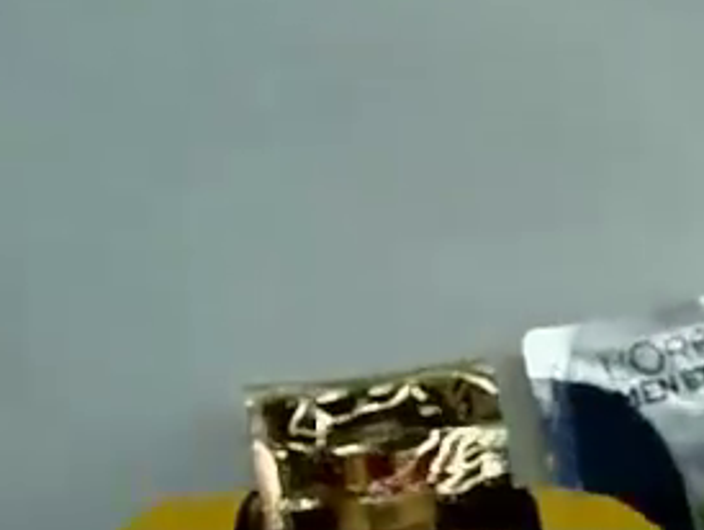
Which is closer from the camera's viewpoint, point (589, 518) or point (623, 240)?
point (589, 518)

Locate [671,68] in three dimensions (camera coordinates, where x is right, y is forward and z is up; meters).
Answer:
(0.149, 0.211, 0.092)

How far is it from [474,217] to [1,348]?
6.27 inches

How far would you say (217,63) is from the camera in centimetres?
20.3

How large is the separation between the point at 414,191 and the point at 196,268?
7.3 cm

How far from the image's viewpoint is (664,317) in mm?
154

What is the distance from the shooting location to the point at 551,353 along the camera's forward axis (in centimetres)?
14.7

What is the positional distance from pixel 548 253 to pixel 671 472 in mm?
78

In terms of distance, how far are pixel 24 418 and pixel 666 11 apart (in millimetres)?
336

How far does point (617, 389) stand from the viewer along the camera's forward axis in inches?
5.57

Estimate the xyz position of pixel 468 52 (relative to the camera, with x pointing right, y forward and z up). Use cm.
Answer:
(4.7, 20.7, 8.6)

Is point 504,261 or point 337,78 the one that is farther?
point 337,78

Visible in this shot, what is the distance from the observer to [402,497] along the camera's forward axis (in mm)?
124

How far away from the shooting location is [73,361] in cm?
14.7

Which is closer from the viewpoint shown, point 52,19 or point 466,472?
point 466,472

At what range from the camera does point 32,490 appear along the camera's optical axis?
5.06 inches

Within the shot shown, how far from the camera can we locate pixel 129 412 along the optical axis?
5.54 inches
